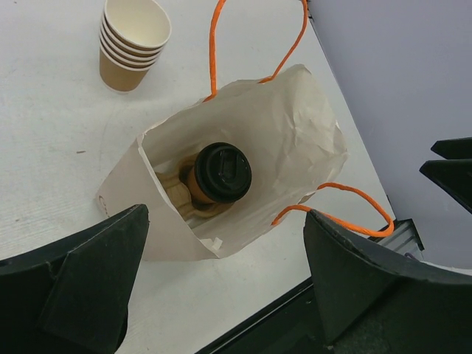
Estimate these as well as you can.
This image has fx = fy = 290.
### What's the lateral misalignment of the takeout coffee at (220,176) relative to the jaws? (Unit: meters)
left by 0.018 meters

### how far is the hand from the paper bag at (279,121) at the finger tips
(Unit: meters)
0.252 meters

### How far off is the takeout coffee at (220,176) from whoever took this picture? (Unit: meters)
0.403 meters

